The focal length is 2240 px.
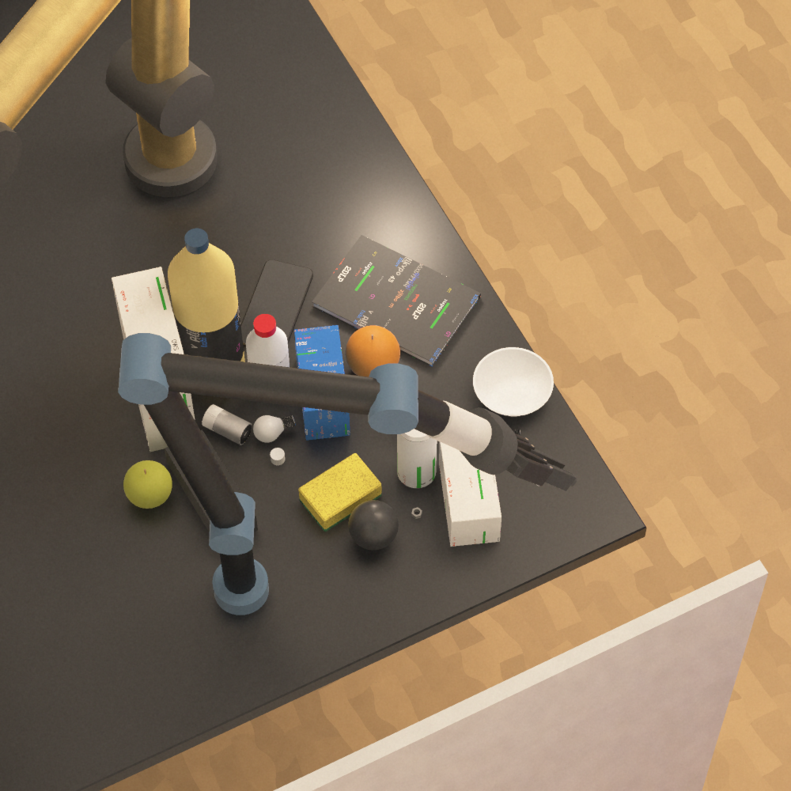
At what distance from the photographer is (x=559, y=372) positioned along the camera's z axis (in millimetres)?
4079

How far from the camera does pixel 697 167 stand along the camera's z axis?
4321 mm

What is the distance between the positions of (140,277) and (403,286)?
417 mm

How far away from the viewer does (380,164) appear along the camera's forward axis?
333.0 centimetres

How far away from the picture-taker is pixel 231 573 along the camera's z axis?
2875 millimetres

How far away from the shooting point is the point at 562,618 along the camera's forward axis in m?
3.822

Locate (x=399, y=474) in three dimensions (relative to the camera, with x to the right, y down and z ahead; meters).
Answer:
(0.005, 0.107, 3.036)

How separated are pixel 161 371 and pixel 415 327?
75.6 cm

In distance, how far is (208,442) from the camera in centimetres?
303.4

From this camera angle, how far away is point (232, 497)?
2.734 m

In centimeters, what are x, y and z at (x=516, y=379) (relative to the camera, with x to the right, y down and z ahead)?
(16.8, -2.3, 312.9)

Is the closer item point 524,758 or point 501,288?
point 524,758

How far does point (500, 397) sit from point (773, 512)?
98.5 cm

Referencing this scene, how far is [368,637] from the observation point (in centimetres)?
292.8

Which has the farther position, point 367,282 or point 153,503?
point 367,282

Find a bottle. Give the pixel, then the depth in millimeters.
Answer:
[206,300], 2927 millimeters

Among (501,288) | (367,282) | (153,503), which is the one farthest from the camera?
(501,288)

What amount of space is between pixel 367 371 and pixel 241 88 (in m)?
0.572

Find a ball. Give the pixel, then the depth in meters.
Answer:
[373, 524], 2.943 meters
